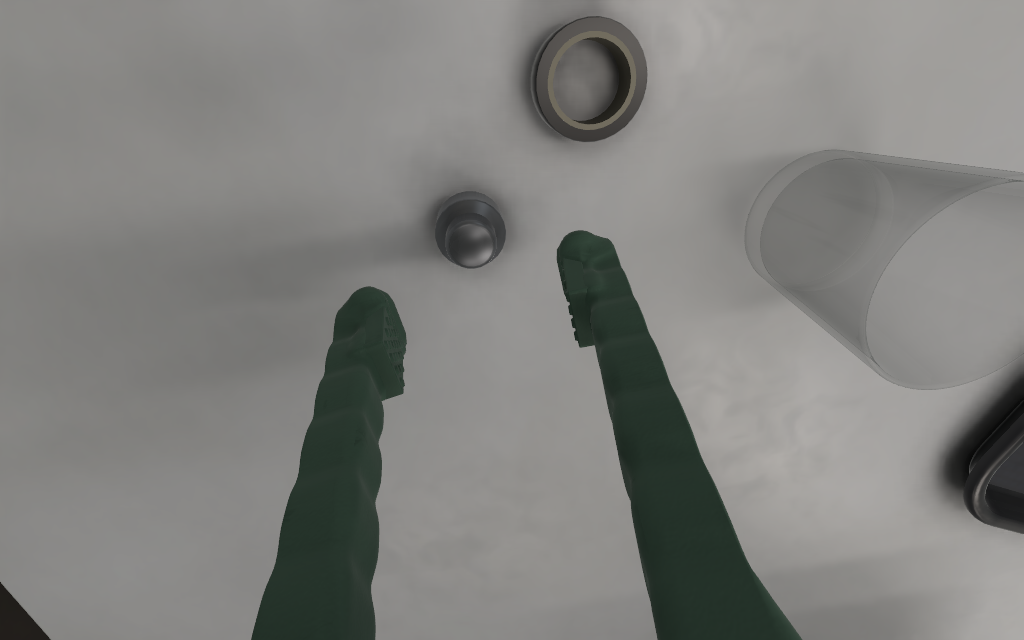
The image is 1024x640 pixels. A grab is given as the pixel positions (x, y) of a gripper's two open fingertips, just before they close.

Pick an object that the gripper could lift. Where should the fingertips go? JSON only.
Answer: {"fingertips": [[413, 224], [527, 222]]}

